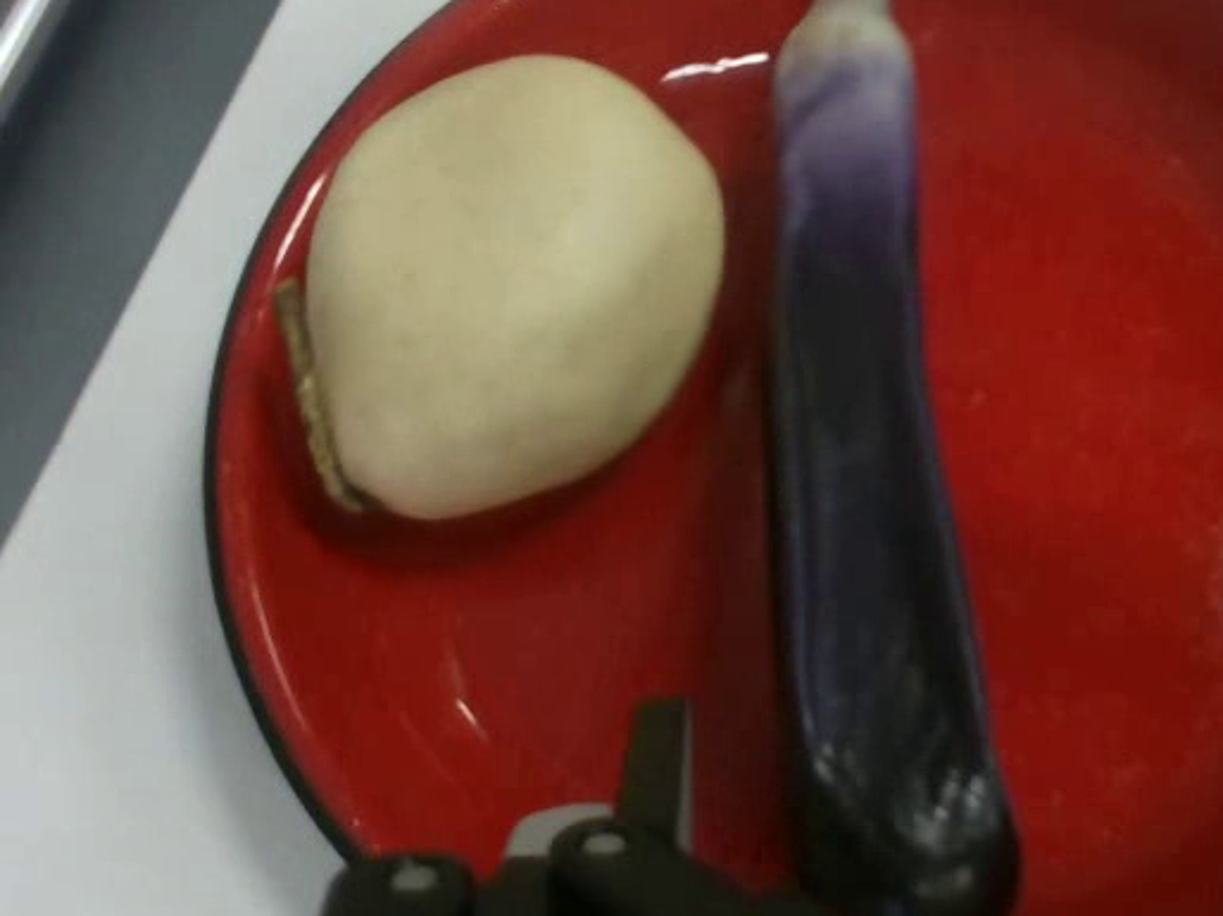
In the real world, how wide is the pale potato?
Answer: 84 millimetres
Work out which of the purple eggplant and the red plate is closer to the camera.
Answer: the purple eggplant
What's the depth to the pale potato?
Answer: 247 millimetres
